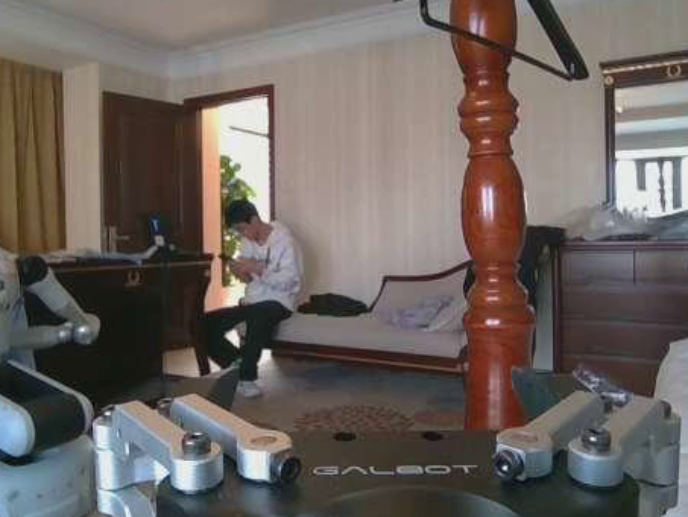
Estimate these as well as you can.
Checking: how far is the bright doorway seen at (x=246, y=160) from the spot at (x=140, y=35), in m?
roughly 1.28 m

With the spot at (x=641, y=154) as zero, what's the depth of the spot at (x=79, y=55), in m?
It's 1.13 m deeper.

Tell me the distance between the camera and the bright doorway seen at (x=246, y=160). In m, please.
The bright doorway seen at (x=246, y=160) sits about 5.14 m away.

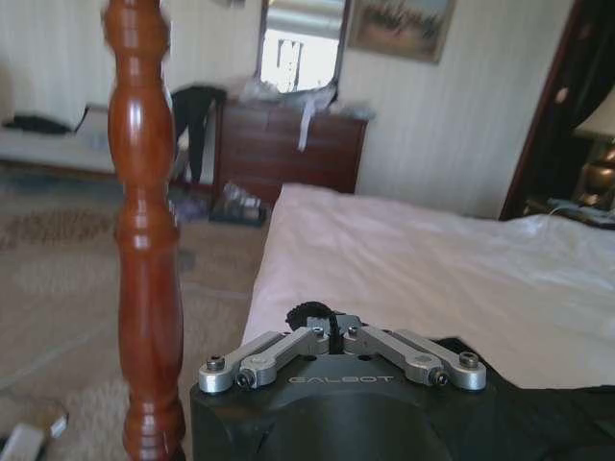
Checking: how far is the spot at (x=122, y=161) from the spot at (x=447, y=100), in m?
roughly 3.42 m

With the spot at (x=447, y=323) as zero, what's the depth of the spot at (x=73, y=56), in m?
It's 2.37 m deeper.

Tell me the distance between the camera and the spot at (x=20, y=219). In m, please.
The spot at (x=20, y=219) sits about 2.41 m away.

